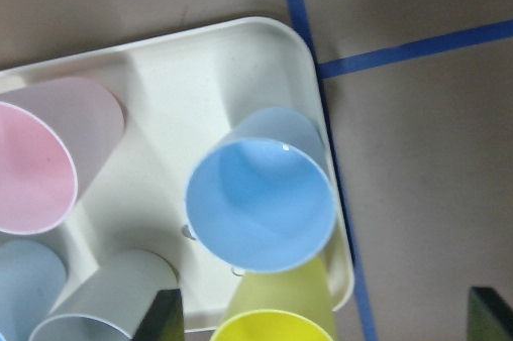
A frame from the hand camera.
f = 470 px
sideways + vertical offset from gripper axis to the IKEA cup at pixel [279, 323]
left by 2.1 centimeters, down by 9.6 centimeters
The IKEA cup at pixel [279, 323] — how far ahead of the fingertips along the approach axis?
15.5 centimeters
